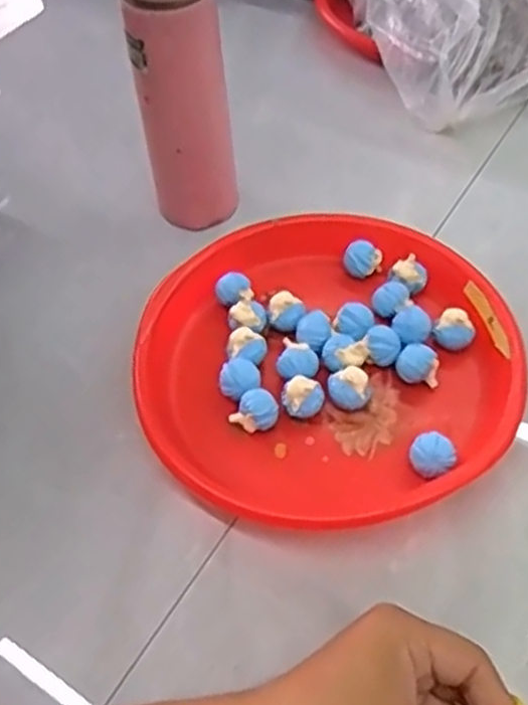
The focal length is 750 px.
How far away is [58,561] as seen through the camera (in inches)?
18.06

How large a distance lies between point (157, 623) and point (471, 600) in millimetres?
179

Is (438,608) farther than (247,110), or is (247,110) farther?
(247,110)

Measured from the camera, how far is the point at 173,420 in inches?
19.33

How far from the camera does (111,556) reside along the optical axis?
1.498ft

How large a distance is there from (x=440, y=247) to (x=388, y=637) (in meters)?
0.293

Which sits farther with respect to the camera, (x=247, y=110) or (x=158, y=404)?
(x=247, y=110)

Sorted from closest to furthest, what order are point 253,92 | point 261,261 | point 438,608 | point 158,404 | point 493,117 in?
point 438,608
point 158,404
point 261,261
point 493,117
point 253,92

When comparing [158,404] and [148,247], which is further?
[148,247]

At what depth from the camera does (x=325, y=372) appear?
1.678ft

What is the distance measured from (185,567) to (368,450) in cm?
13.5

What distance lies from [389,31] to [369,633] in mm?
548

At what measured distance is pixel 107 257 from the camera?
0.609 meters

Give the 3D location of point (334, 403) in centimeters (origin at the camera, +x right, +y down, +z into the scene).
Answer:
(4.7, 3.4, 50.0)

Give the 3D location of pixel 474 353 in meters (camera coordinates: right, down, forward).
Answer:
(0.147, 0.000, 0.524)

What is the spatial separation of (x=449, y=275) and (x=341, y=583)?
0.233m

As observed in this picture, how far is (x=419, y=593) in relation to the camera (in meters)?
0.436

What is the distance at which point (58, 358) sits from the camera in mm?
555

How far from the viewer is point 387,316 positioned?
53.5 centimetres

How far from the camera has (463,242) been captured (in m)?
0.598

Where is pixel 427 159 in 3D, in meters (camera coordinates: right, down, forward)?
(0.149, -0.176, 0.673)

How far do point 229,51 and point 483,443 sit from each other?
1.716 ft

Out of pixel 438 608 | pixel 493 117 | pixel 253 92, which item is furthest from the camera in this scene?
pixel 253 92
